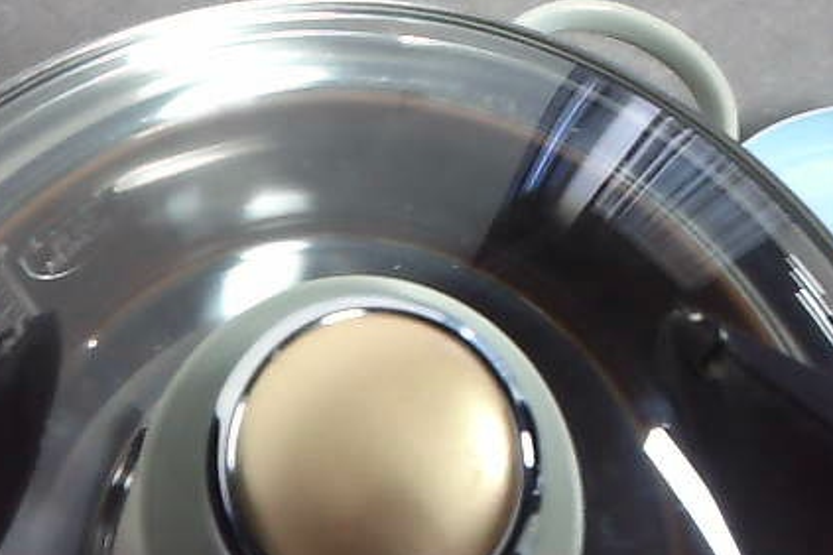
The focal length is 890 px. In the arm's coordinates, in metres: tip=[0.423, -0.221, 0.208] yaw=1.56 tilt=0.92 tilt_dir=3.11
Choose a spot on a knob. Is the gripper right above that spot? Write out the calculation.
Knob: at (381, 461)
Going straight down, the gripper lands at: (364, 337)
Offset right in the picture ≈ 0.002 m
Offset up in the picture ≈ -0.017 m
Picture right, in the arm's axes = (cos(yaw), sin(yaw)) = (cos(1.56), sin(1.56)) = (0.011, 1.000)
Picture up, in the arm's axes = (-sin(yaw), cos(yaw)) = (-1.000, 0.011)
Move = offset right * picture right + offset up * picture up = 0.002 * (0.011, 1.000) + (-0.017) * (-1.000, 0.011) = (0.017, 0.002) m
Goal = tip + move = (0.423, -0.221) + (0.017, 0.002) = (0.440, -0.219) m
Distance to move = sqrt(0.017^2 + 0.002^2) = 0.017 m
Lined up (within 0.02 m)? 0.017 < 0.02, so yes
